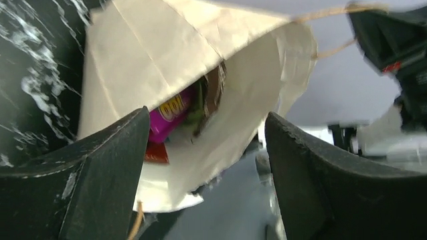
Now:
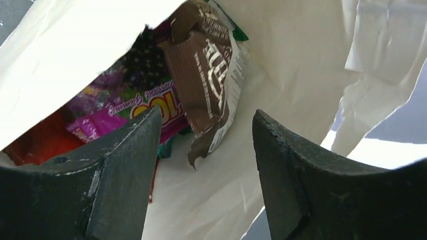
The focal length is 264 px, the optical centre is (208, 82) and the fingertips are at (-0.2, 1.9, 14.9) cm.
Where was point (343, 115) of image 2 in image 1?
[281, 99]
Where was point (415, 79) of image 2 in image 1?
[307, 82]
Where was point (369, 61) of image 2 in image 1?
[290, 76]
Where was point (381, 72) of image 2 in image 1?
[294, 80]
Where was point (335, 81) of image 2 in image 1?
[275, 86]
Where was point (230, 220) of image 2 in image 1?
[229, 156]
